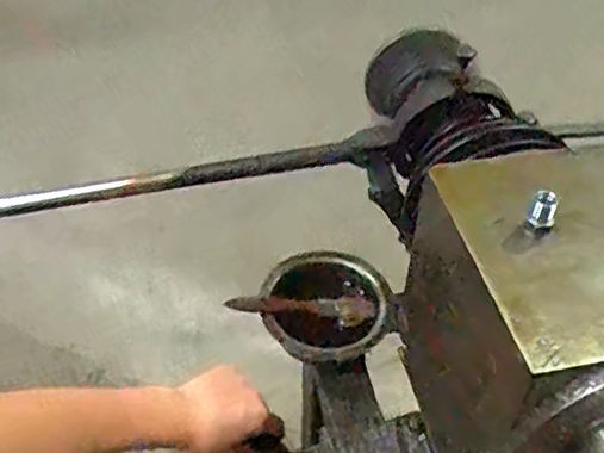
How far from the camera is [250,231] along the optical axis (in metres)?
1.440

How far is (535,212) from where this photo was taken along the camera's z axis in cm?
42.0

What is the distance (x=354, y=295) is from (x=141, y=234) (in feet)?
2.366

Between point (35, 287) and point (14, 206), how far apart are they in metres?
0.778

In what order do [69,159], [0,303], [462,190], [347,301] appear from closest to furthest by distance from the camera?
[462,190] < [69,159] < [347,301] < [0,303]

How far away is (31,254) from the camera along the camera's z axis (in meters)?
1.284

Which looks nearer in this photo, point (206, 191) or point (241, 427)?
point (241, 427)

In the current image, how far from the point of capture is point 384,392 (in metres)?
0.682

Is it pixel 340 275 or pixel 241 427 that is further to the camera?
pixel 340 275

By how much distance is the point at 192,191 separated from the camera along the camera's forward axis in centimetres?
132.2

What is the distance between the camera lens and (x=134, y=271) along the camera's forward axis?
1.376 meters

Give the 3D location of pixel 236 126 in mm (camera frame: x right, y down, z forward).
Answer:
(-52, -79, 552)

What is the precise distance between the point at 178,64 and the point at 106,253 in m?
0.973

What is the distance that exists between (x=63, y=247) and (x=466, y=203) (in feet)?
3.275

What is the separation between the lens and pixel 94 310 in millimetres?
1396

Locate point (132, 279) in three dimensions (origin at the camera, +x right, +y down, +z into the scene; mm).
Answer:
(-337, 106, 1389)

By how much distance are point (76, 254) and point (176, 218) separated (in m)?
0.201

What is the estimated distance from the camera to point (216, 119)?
0.537 meters

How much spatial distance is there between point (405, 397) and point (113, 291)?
864 mm

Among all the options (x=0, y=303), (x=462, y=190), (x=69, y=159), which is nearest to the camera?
(x=462, y=190)

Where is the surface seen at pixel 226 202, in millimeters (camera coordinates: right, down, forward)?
(-149, -49, 1382)

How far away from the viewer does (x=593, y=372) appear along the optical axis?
372 millimetres

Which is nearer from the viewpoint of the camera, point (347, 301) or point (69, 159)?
point (69, 159)
